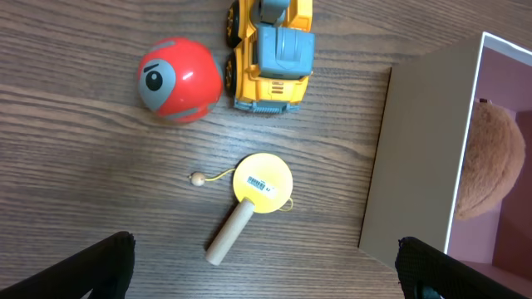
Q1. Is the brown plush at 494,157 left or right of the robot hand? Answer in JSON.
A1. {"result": "right"}

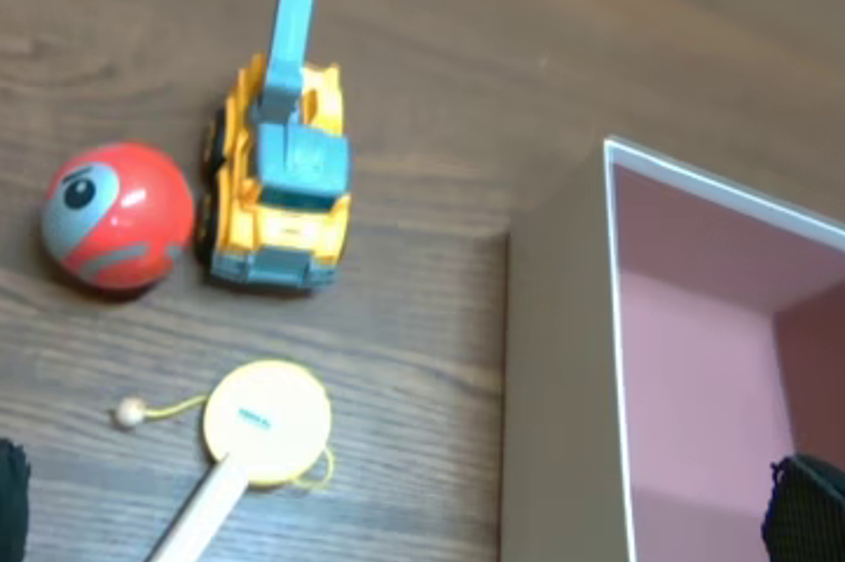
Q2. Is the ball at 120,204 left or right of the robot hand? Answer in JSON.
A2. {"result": "left"}

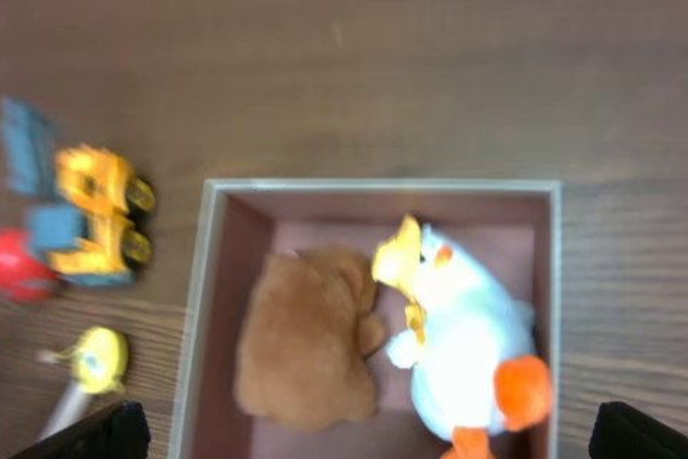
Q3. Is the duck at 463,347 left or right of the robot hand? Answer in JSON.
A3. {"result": "right"}

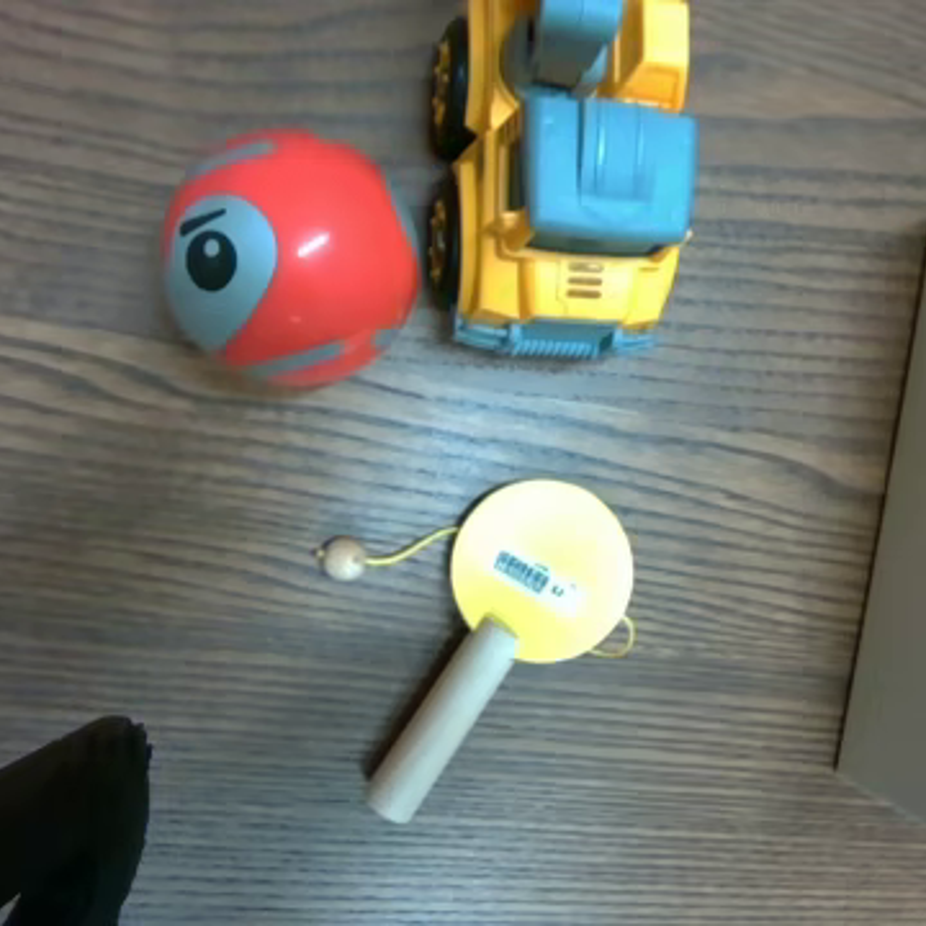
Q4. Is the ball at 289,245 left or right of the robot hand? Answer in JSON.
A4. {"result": "left"}

